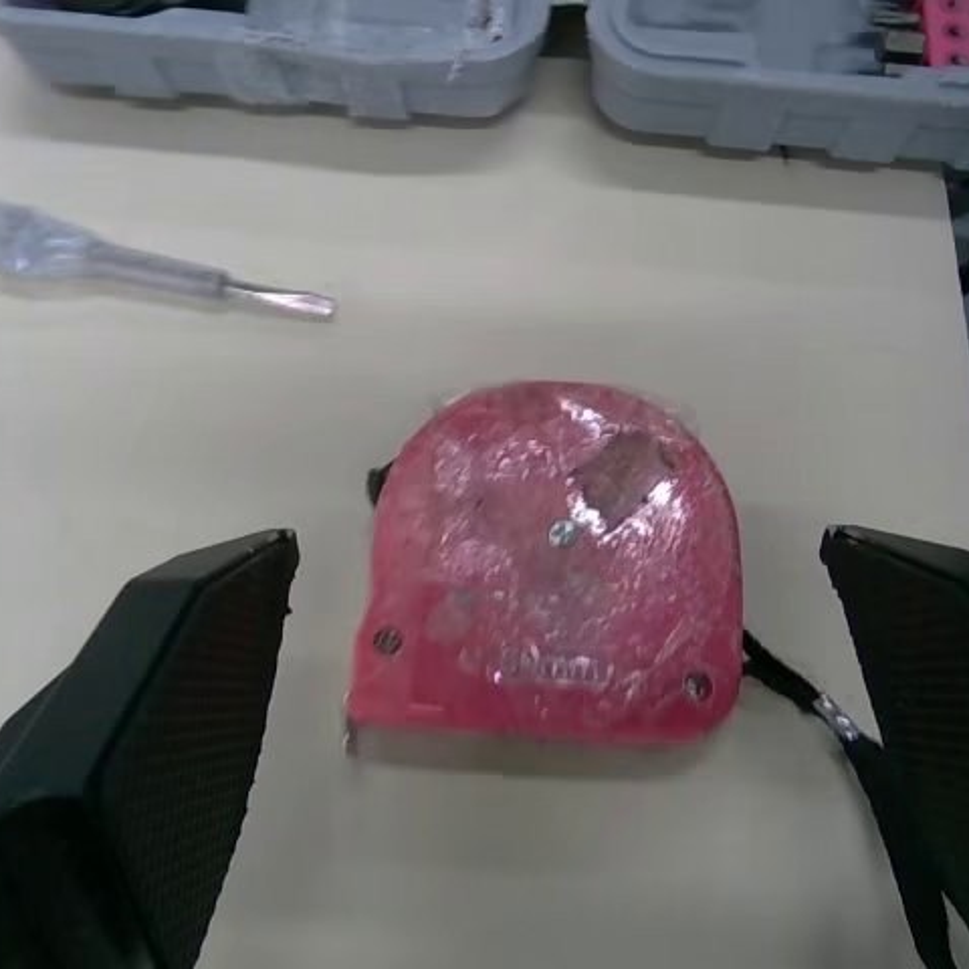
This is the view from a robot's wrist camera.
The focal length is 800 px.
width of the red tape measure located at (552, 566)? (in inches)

Something like 2.3 inches.

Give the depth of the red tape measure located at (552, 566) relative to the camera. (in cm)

12.4 centimeters, roughly.

